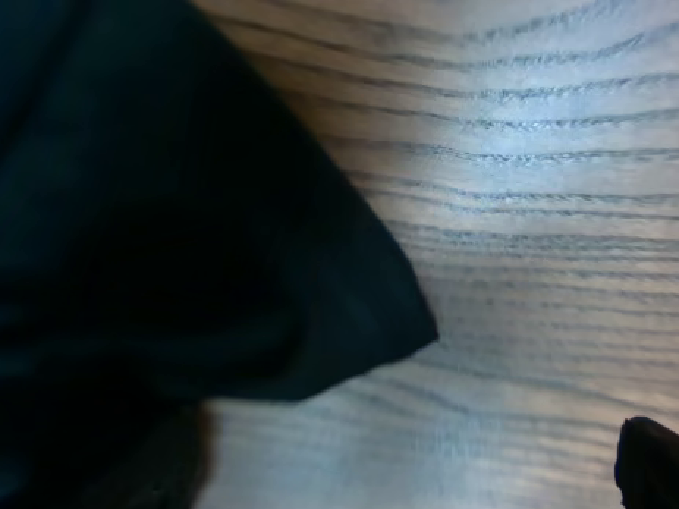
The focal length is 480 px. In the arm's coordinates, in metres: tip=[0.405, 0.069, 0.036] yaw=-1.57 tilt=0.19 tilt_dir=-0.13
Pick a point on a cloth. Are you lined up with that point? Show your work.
Cloth: pixel (178, 272)
Going straight down, the gripper lands at: (404, 343)
Offset right in the image ~ -0.062 m
Offset up in the image ~ 0.021 m
Image right, in the arm's axes = (cos(yaw), sin(yaw)) = (cos(-1.57), sin(-1.57)) = (0.001, -1.000)
Image up, in the arm's axes = (-sin(yaw), cos(yaw)) = (1.000, 0.001)
Move = offset right * image right + offset up * image up = -0.062 * (0.001, -1.000) + 0.021 * (1.000, 0.001) = (0.021, 0.062) m
Goal = tip + move = (0.405, 0.069) + (0.021, 0.062) = (0.426, 0.131) m
Length of the move = sqrt(0.021**2 + 0.062**2) = 0.065 m
Lined up (within 0.02 m)? 0.065 >= 0.02, so no
